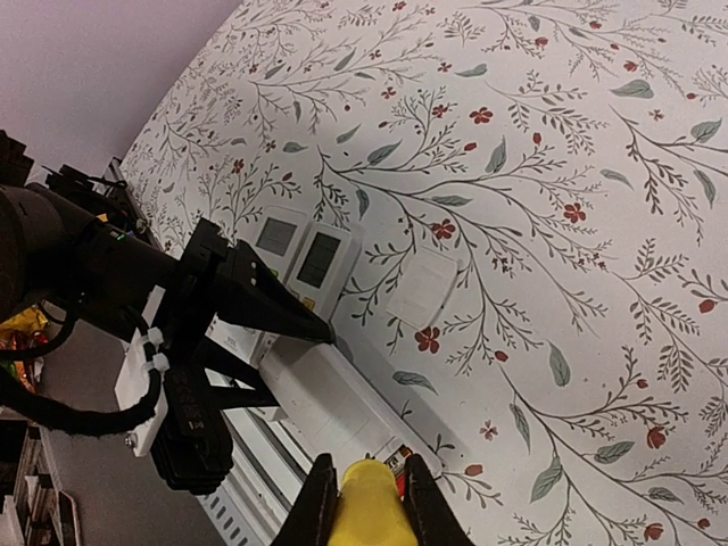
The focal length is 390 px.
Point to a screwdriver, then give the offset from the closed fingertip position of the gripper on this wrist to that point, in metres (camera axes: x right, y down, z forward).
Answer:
[366, 513], offset (-0.001, -0.004, -0.027)

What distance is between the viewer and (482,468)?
20.1cm

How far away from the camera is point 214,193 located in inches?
15.66

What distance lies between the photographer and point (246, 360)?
28.2 cm

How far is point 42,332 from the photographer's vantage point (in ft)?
1.894

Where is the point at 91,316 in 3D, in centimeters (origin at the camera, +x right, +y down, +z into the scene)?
(-14.6, 2.4, 17.2)

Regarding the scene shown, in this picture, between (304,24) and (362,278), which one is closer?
(362,278)

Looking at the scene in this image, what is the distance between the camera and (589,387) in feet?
0.611

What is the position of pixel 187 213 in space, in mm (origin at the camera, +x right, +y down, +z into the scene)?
(-206, -67, 414)

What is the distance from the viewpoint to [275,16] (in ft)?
1.564

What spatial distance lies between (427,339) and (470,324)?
29 mm

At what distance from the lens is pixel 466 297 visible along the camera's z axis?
9.31 inches

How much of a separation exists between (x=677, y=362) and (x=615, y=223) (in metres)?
0.091

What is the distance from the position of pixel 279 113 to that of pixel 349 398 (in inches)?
12.08

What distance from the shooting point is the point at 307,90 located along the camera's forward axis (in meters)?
0.375

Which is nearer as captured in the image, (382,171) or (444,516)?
(444,516)

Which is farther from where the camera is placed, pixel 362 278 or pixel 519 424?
pixel 362 278

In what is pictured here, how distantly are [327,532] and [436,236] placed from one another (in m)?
0.218
